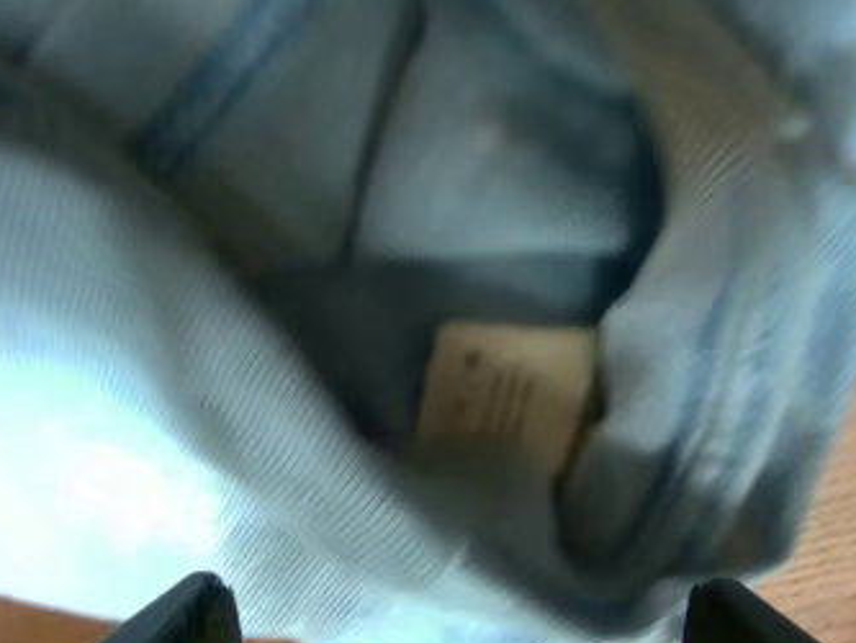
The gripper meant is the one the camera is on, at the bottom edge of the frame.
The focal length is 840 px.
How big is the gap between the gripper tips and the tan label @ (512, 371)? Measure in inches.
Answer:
2.6
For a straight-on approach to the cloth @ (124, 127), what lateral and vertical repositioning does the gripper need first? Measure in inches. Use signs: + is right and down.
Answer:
[-2.2, -1.6]
